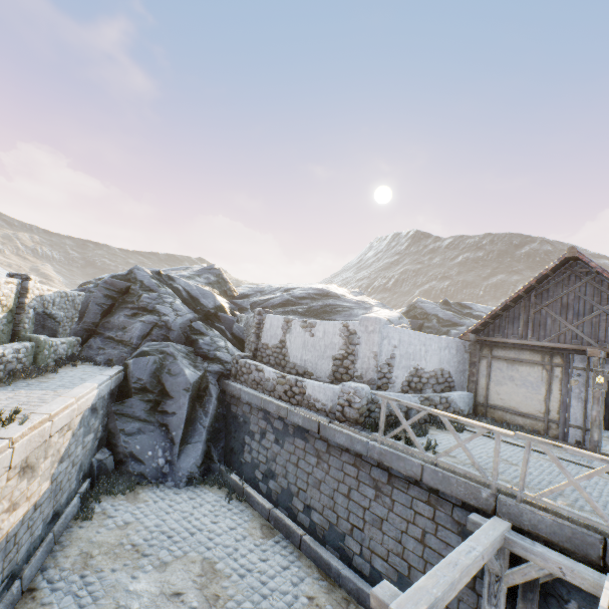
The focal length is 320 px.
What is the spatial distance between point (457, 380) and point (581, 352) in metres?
3.84

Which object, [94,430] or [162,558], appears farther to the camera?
[94,430]

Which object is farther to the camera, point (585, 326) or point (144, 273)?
point (144, 273)

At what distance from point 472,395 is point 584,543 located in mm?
7210

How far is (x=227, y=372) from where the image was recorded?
13770mm

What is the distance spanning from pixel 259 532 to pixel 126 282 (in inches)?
486

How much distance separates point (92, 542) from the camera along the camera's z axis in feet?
25.6

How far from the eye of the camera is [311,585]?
7.38 metres

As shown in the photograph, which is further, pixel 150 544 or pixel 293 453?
pixel 293 453

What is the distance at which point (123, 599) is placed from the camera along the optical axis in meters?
6.38

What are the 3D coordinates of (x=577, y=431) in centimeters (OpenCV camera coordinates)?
(825, 388, 975)

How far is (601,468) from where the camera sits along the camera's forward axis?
4.98 m

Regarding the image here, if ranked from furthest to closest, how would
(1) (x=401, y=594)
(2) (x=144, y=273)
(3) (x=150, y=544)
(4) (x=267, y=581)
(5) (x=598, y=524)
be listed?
(2) (x=144, y=273), (3) (x=150, y=544), (4) (x=267, y=581), (5) (x=598, y=524), (1) (x=401, y=594)

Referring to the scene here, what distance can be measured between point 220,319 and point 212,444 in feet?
20.0

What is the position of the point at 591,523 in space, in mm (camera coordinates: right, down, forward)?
(4414, 3379, 4952)

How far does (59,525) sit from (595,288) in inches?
634

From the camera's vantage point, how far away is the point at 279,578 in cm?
746

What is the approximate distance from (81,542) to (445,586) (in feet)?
28.1

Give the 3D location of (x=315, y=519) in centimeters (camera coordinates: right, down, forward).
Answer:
(29, 580, 859)

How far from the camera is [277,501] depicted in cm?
972

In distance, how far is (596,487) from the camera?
6896 millimetres

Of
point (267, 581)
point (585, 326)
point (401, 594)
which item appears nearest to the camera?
point (401, 594)

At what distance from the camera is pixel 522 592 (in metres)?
5.31
